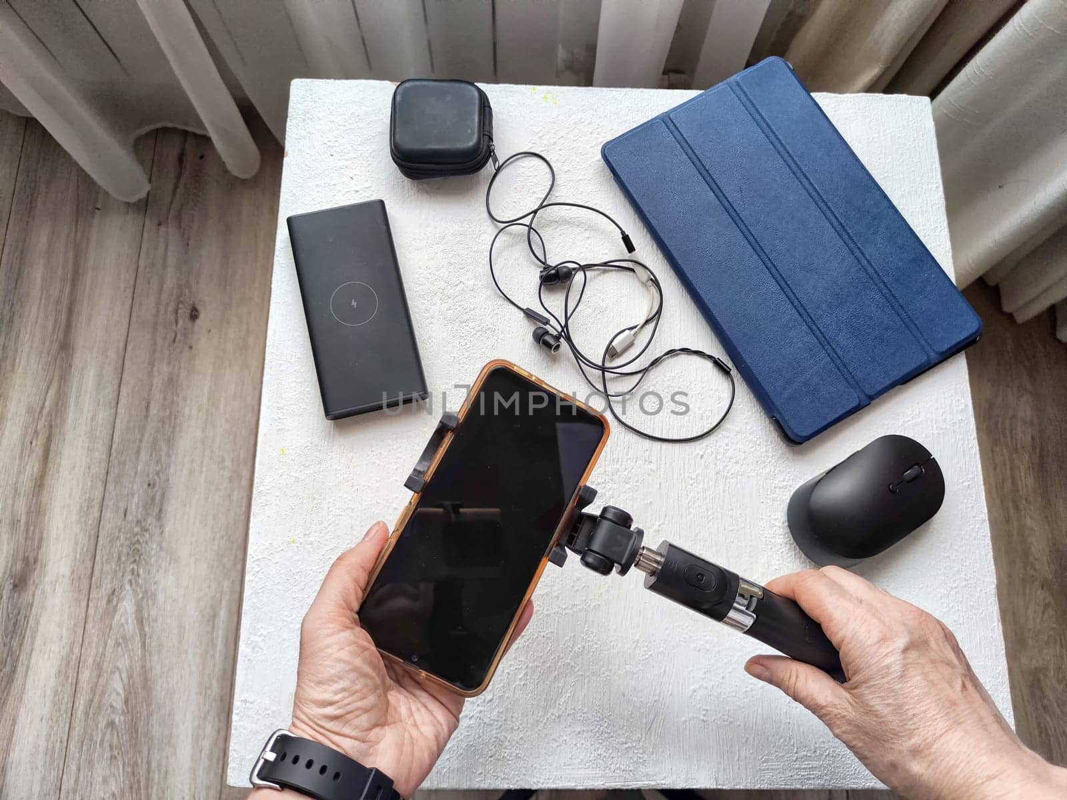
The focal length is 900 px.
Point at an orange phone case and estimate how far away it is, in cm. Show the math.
Position in the image: (543, 557)
Edge pixels: (435, 682), (537, 378)
Apparent size = sqrt((537 - 435)^2 + (682 - 378)^2) = 321 px
Physical size ≈ 17.6 cm
Distance from the camera = focal length * physical size / apparent size = 900 * 17.6 / 321 = 49.3 cm
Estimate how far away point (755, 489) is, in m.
0.56
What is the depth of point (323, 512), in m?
0.55
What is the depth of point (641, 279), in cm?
59.7
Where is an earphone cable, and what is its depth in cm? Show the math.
Position in the image: (573, 307)
Edge pixels: (492, 176), (701, 437)
Apparent size = sqrt((701 - 492)^2 + (437 - 176)^2) = 334 px
Physical size ≈ 21.8 cm
Distance from the camera = focal length * physical size / apparent size = 900 * 21.8 / 334 = 58.7 cm
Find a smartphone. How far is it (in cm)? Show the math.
Position in the image: (481, 527)
Edge pixels: (414, 668), (549, 387)
Apparent size = sqrt((549 - 414)^2 + (668 - 387)^2) = 312 px
Physical size ≈ 17.1 cm
Distance from the camera = focal length * physical size / apparent size = 900 * 17.1 / 312 = 49.3 cm
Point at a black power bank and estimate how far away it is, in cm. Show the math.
Position in the image: (357, 309)
Edge pixels: (333, 209), (376, 410)
Apparent size = sqrt((376 - 333)^2 + (410 - 209)^2) = 206 px
Physical size ≈ 13.0 cm
Distance from the camera = focal length * physical size / apparent size = 900 * 13.0 / 206 = 56.8 cm
